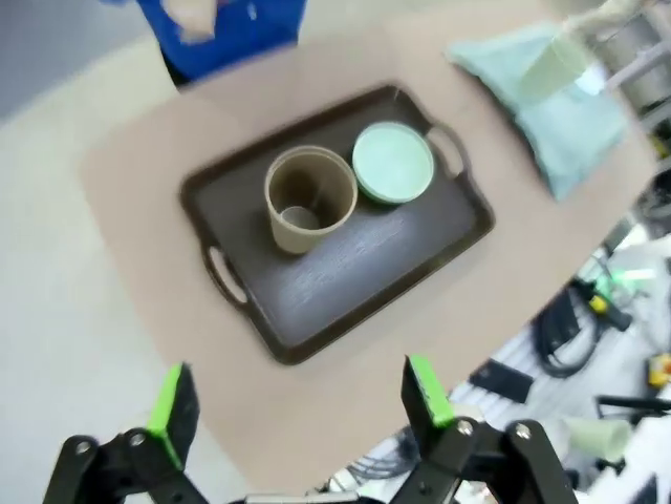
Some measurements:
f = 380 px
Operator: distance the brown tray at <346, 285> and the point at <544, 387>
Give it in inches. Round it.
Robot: approx. 21 inches
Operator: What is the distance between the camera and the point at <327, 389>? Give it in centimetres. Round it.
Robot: approx. 48 centimetres
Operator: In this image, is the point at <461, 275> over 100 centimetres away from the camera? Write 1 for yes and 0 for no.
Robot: 0
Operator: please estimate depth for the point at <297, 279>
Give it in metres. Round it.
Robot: approx. 0.50 metres
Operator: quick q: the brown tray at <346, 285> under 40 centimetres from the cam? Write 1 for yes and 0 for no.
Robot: 0
